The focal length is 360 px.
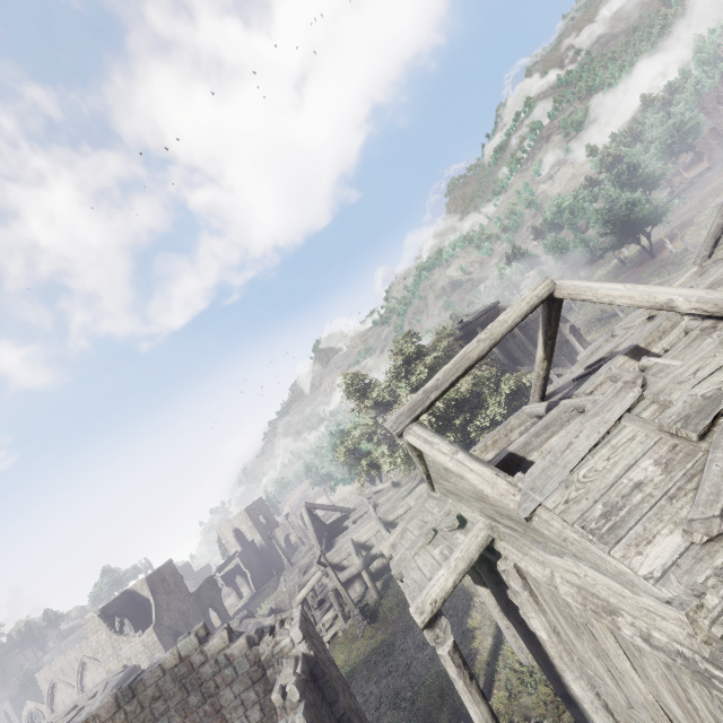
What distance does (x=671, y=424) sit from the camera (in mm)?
4598

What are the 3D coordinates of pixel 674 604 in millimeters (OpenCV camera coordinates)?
(2961, 2299, 3414)

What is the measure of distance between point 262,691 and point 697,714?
1070 cm

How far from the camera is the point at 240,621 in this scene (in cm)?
2792

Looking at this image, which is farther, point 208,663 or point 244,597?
point 244,597

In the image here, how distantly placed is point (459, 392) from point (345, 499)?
1976 inches

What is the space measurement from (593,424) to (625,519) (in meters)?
1.47

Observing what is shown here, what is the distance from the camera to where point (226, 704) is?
1016 centimetres

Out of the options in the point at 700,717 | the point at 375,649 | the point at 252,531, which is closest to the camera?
the point at 700,717

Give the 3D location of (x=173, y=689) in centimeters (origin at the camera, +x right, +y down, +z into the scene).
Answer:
(-526, 918, 1011)

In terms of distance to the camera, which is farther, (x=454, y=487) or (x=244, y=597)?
(x=244, y=597)

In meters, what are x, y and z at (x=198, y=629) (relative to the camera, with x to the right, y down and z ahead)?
(-4.91, 8.08, 10.88)

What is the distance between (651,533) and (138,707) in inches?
531

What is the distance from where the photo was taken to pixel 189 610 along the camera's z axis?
37.5m

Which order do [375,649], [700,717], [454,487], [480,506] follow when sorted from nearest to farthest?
[700,717] < [480,506] < [454,487] < [375,649]

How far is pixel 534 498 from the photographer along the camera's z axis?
16.3 ft

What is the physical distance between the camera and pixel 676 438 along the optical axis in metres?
4.63

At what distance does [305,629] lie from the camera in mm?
10711

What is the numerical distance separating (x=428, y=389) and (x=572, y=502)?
367 centimetres

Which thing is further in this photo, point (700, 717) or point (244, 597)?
point (244, 597)

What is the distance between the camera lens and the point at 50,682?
37594 millimetres

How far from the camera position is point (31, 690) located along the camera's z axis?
66.4 meters

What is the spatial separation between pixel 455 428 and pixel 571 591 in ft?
47.9
